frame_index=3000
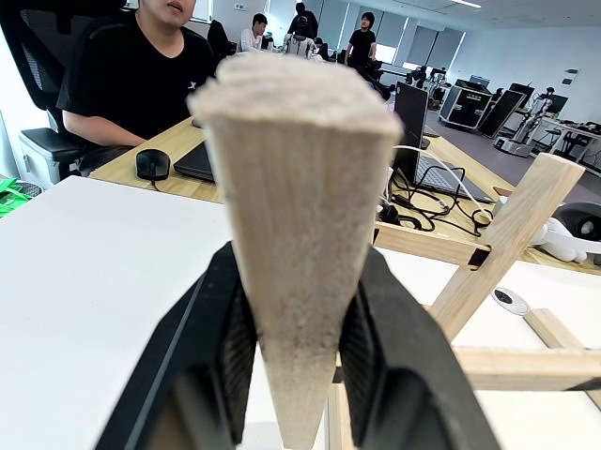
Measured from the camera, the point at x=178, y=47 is 925 mm away.
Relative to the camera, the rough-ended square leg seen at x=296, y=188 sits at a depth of 53 mm.
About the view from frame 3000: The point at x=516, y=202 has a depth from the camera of 258 mm.
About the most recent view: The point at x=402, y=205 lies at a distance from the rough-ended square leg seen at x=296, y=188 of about 696 mm.
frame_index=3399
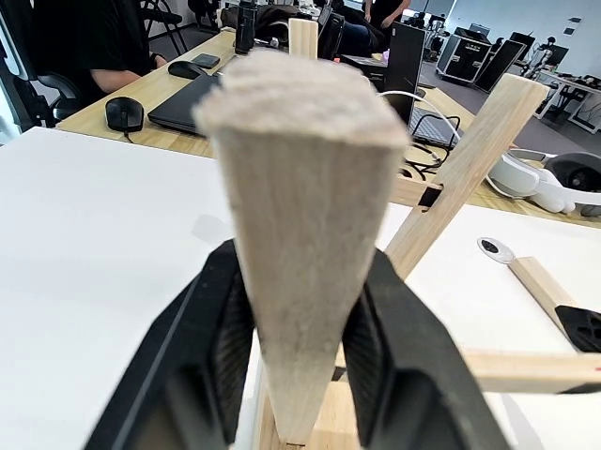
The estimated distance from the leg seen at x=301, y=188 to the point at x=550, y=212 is 786 mm.
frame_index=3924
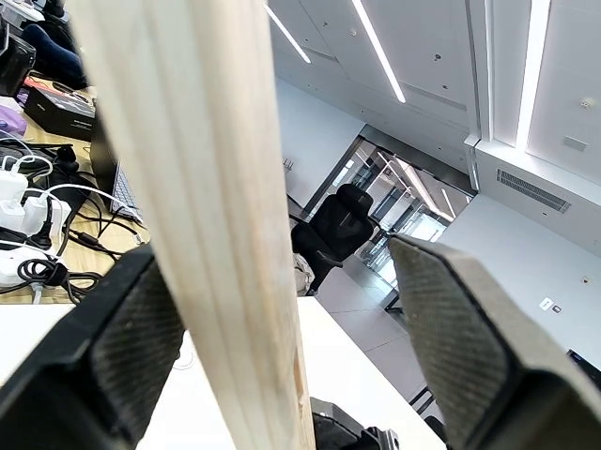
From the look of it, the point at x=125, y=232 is 706 mm from the camera.
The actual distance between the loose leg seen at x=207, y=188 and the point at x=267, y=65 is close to 29 mm.
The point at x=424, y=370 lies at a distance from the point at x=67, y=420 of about 76 mm.
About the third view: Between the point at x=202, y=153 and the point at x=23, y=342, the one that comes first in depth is the point at x=202, y=153.
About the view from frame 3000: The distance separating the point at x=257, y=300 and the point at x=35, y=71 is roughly 1229 mm.
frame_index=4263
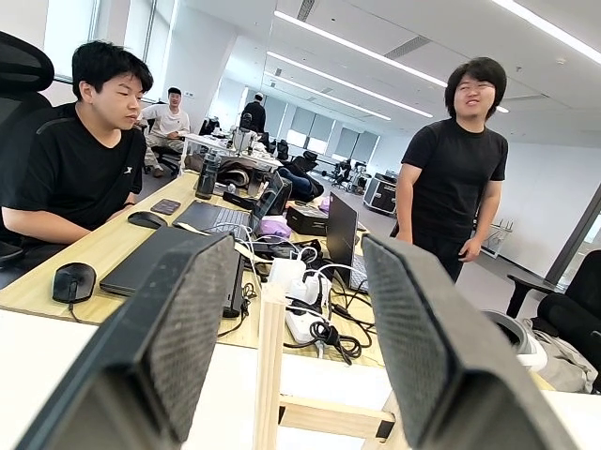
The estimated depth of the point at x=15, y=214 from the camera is 775 mm.
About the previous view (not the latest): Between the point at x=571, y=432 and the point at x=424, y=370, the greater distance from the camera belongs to the point at x=424, y=370.
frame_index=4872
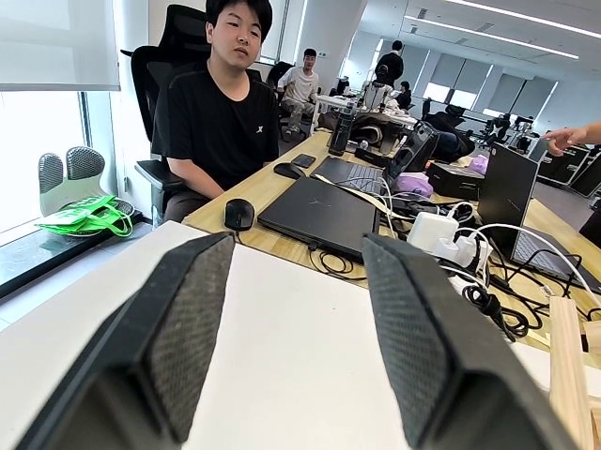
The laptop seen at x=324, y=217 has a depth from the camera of 661 mm.
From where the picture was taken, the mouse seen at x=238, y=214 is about 562 mm away.
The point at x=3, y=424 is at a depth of 224 mm.
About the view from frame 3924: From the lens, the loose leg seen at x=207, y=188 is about 40 mm away.
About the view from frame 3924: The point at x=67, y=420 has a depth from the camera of 45 mm.
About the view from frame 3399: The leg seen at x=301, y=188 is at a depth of 50 mm.
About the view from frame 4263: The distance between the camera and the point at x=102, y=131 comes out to 911 mm.
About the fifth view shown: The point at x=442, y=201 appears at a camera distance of 1071 mm.
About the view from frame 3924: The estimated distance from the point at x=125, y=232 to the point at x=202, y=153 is 787 mm.
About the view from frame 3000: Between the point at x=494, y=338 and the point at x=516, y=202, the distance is 212 mm.
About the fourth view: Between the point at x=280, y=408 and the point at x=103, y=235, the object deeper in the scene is the point at x=103, y=235.
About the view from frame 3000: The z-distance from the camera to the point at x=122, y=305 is 302 mm.
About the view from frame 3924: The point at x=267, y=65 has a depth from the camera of 53 mm.
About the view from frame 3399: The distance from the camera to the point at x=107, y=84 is 861 mm.
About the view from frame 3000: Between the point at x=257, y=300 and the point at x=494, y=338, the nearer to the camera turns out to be the point at x=257, y=300.
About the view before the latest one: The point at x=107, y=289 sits 518 mm from the camera.
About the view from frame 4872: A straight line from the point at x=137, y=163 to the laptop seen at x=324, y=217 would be 771 mm long.
